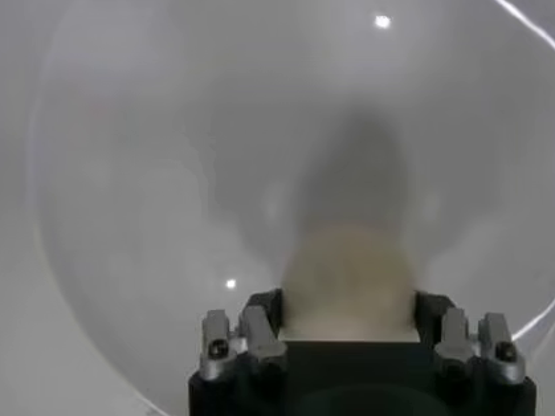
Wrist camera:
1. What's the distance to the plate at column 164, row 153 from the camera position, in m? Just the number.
0.26
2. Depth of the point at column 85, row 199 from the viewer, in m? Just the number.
0.25
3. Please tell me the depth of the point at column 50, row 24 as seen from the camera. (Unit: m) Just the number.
0.26
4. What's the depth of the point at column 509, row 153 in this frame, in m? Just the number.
0.25
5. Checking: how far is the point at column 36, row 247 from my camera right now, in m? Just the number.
0.26
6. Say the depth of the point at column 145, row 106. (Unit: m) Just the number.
0.25
